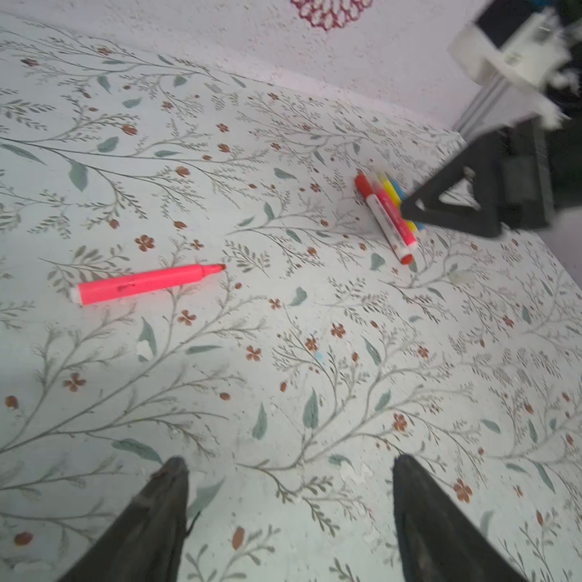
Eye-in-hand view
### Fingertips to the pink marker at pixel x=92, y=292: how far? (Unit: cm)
21

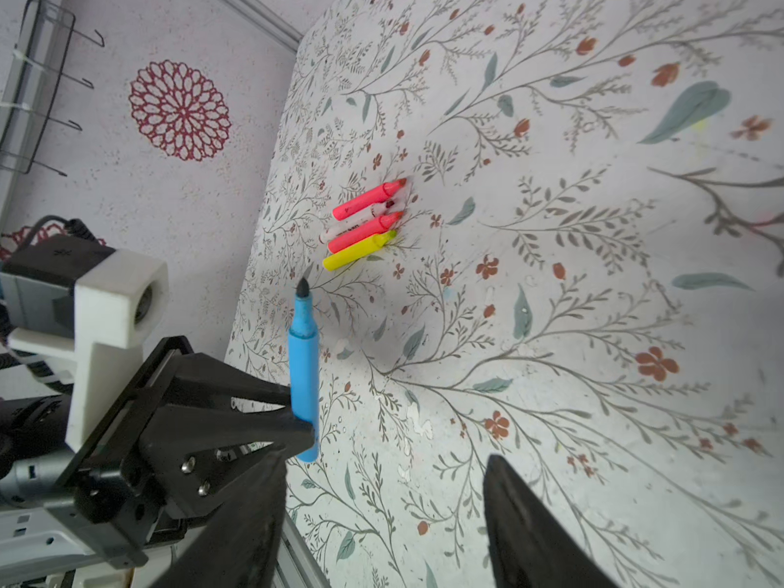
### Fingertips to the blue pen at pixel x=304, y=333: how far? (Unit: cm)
8

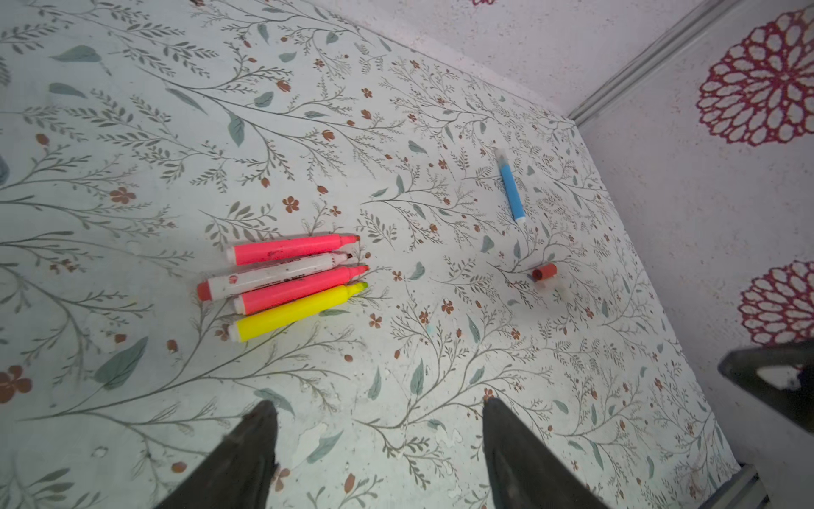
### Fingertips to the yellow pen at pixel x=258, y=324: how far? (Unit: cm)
16

